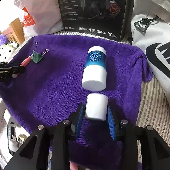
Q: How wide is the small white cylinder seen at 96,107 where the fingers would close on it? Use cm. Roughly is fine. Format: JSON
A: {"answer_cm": 3}
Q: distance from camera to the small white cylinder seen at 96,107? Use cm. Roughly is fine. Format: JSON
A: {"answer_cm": 10}
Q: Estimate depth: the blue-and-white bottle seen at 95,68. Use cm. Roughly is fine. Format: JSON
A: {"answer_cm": 12}
